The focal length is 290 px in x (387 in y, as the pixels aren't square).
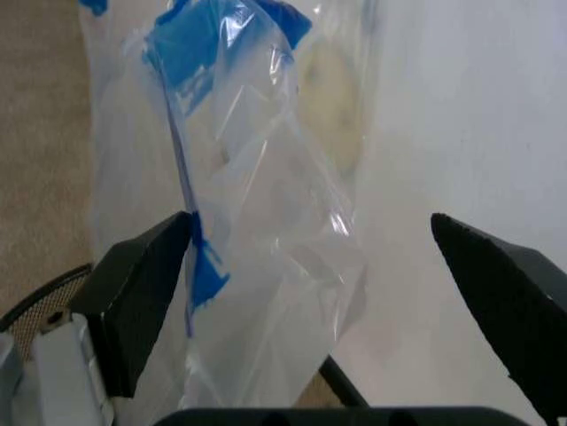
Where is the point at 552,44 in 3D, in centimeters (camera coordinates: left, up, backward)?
(-21.9, 10.3, -23.0)

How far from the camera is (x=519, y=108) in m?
0.26

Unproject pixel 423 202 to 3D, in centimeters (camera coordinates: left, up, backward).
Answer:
(-16.9, 1.1, -34.1)

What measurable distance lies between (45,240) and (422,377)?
770 mm

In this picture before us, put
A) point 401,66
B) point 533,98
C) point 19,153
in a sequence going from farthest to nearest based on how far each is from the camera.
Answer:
point 19,153, point 401,66, point 533,98

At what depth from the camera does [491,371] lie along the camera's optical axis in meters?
0.34

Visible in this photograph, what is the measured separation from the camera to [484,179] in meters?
0.29

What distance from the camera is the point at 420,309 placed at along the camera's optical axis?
0.38 m

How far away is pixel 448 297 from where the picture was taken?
13.77 inches

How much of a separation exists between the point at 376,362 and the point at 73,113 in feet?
3.37

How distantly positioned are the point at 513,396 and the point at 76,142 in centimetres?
105.6

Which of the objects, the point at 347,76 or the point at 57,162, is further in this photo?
the point at 57,162

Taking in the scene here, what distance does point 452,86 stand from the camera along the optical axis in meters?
0.29

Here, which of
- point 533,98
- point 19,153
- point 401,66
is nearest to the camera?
point 533,98

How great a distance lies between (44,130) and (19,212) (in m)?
0.28

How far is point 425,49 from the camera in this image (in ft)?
0.97

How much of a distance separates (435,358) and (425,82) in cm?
27.1

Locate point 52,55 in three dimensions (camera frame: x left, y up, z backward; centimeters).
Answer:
(87.4, 45.6, -108.8)

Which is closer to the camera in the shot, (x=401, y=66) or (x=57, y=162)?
(x=401, y=66)

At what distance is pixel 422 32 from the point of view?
0.961 ft

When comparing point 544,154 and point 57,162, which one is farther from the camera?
point 57,162

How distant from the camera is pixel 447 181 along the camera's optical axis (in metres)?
0.31

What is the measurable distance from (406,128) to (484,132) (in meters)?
0.08
